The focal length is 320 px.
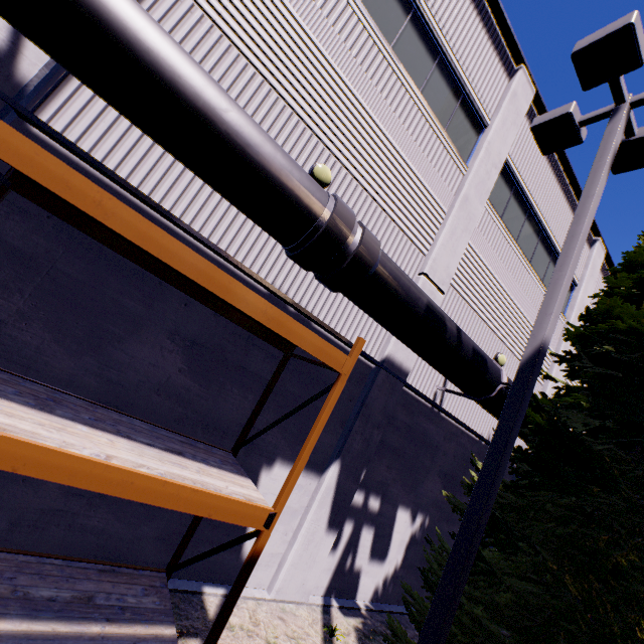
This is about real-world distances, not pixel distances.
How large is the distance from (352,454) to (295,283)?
153 inches

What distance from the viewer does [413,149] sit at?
7.61m

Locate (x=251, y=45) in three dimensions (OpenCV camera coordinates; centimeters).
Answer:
(-119, -465, 542)

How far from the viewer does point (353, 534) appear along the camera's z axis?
7.48m

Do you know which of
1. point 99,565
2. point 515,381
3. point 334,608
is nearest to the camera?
point 515,381

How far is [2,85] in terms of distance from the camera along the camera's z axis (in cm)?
373

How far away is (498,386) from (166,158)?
26.2 feet

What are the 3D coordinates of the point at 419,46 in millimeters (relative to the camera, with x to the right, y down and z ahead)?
(2305, -6534, 7645)

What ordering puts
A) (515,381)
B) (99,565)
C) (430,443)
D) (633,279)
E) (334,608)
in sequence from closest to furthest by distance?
1. (515,381)
2. (99,565)
3. (633,279)
4. (334,608)
5. (430,443)

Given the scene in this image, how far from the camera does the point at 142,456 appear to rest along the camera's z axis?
3699mm

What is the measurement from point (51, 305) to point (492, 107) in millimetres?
11379

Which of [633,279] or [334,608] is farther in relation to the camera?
[334,608]

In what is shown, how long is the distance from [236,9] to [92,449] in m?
6.77

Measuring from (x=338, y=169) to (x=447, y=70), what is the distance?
470cm

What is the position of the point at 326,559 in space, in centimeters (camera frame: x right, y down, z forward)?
(10, 525, 710)

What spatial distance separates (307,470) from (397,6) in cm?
1035

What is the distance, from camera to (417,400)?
8.33 meters

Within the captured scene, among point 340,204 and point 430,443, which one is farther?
point 430,443

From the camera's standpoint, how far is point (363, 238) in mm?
4934

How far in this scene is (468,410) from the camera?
9.59 metres

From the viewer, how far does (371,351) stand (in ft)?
24.2

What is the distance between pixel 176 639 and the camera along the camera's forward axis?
4.17 metres

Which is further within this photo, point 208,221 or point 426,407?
point 426,407
